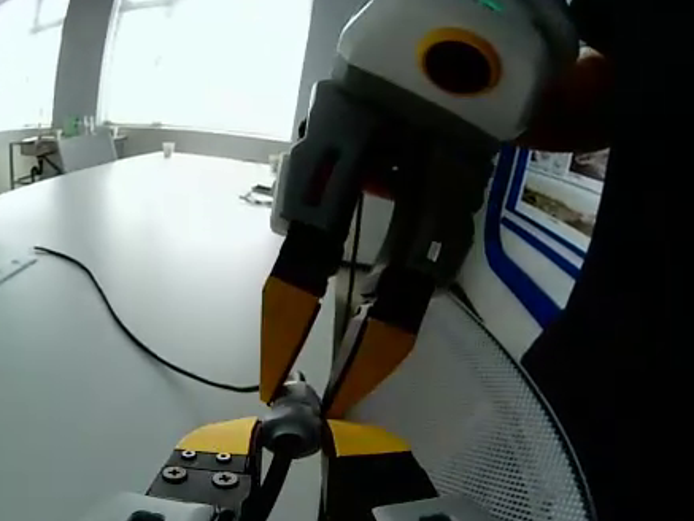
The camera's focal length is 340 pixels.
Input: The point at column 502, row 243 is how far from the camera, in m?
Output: 2.011 m.
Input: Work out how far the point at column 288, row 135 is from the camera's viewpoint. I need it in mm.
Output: About 2382 mm.
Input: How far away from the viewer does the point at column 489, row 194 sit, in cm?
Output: The point at column 489, row 194 sits about 220.3 cm away.
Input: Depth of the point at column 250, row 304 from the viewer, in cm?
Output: I'd estimate 50.3 cm.
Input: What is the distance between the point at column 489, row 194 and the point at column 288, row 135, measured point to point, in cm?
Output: Estimated: 152.6 cm.
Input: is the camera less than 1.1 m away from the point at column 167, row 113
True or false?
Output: false
